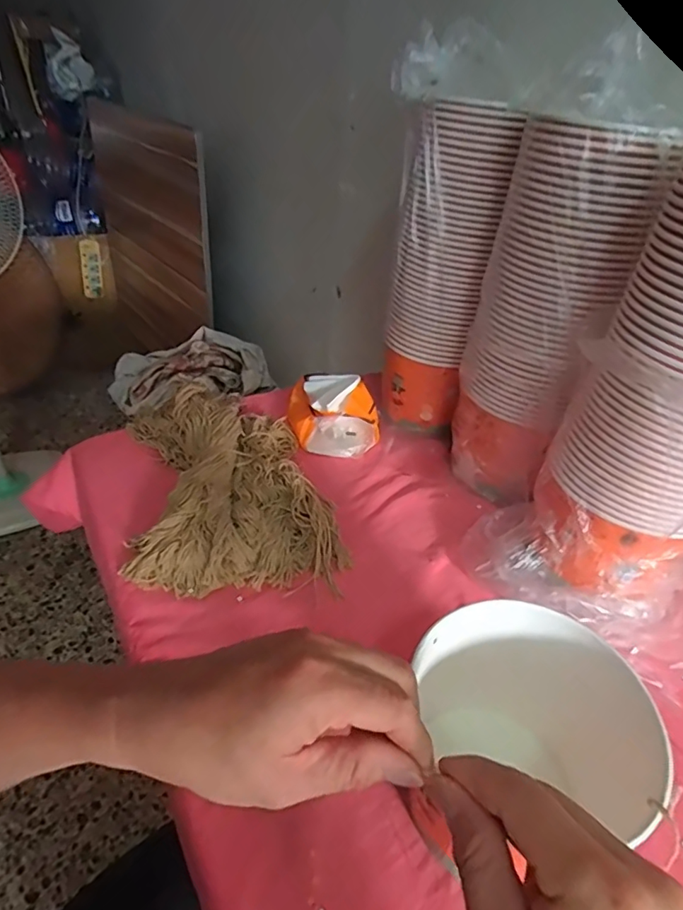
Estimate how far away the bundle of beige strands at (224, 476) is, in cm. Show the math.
Endpoints: (123, 564), (348, 564)
Physical size ≈ 28.3 cm
Size in the image = 348 - 123 = 225 px
Focal length ≈ 530 px
Distance from the camera = focal length · physical size / size in the image = 530 · 28.3 / 225 = 66.7 cm
